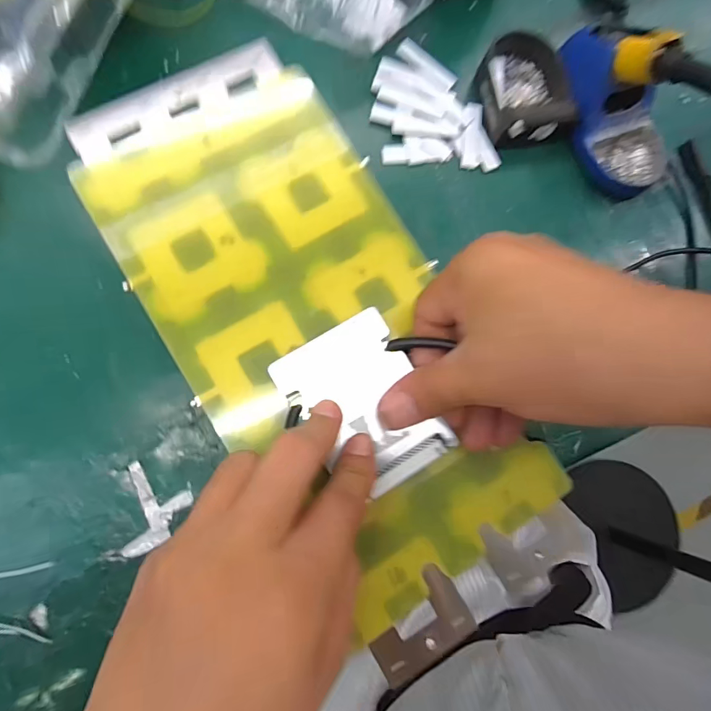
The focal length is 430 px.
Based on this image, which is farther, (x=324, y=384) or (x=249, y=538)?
(x=324, y=384)

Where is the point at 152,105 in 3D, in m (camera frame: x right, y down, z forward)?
(-0.113, -0.139, 0.240)

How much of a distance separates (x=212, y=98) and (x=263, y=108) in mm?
29

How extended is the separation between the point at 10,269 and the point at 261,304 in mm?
310

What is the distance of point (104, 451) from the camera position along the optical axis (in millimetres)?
333

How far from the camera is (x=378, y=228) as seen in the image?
239 mm

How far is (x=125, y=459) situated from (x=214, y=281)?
0.628 ft

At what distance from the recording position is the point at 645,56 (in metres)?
0.349

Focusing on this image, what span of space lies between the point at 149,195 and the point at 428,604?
25.0 centimetres

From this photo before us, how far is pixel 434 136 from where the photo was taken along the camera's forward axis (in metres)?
0.405

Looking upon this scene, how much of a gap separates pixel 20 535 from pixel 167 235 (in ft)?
0.865

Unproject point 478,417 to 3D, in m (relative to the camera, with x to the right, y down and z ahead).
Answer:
(0.060, 0.030, 0.210)

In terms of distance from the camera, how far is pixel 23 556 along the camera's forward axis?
0.317 m

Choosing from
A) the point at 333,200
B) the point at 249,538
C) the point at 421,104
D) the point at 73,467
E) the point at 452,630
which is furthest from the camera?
the point at 421,104

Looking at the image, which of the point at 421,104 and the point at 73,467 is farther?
the point at 421,104

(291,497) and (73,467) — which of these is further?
(73,467)

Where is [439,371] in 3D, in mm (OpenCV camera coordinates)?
(38, 7, 193)

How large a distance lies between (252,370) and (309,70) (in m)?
0.335

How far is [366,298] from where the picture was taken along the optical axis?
0.232 metres

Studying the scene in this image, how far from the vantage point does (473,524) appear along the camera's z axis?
0.712 ft

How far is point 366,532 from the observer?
0.209 m

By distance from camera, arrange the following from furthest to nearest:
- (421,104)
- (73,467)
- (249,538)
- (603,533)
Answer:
1. (603,533)
2. (421,104)
3. (73,467)
4. (249,538)

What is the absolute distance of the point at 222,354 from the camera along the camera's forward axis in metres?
0.219
